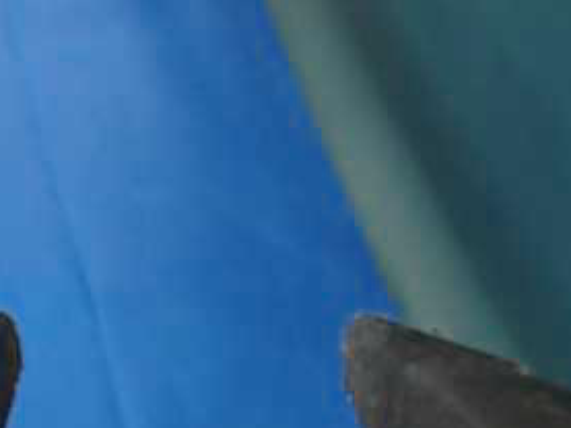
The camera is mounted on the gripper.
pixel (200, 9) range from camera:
30.2 inches
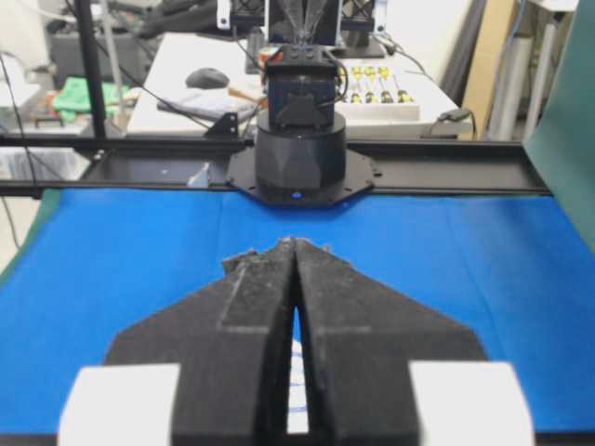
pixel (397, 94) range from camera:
50.7 inches
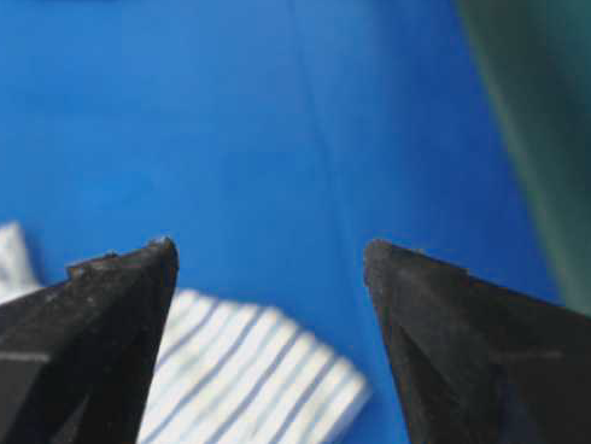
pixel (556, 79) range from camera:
23.4 inches
